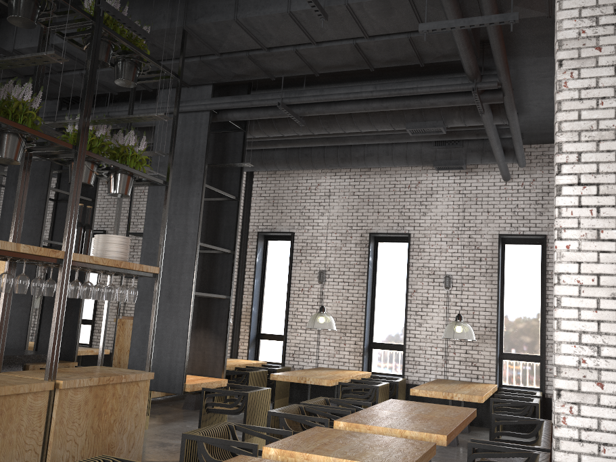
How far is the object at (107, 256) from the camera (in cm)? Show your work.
Edges: (90, 254), (129, 255)
Actual size ≈ 36.4 cm
Size in pixels = sqrt((129 - 90)^2 + (255 - 254)^2) = 39 px
Focal length ≈ 600 px
Depth = focal length * actual size / size in pixels = 600 * 36.4 / 39 = 560.0 cm
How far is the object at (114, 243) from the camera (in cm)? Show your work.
Edges: (93, 242), (130, 242)
Actual size ≈ 35.0 cm
Size in pixels = 130 - 93 = 37 px
Depth = focal length * actual size / size in pixels = 600 * 35.0 / 37 = 567.6 cm
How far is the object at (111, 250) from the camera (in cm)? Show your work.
Edges: (91, 250), (129, 249)
Actual size ≈ 35.8 cm
Size in pixels = sqrt((129 - 91)^2 + (250 - 249)^2) = 38 px
Depth = focal length * actual size / size in pixels = 600 * 35.8 / 38 = 565.3 cm
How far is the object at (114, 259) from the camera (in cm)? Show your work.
Edges: (104, 258), (127, 259)
Actual size ≈ 22.1 cm
Size in pixels = sqrt((127 - 104)^2 + (259 - 258)^2) = 23 px
Depth = focal length * actual size / size in pixels = 600 * 22.1 / 23 = 576.5 cm
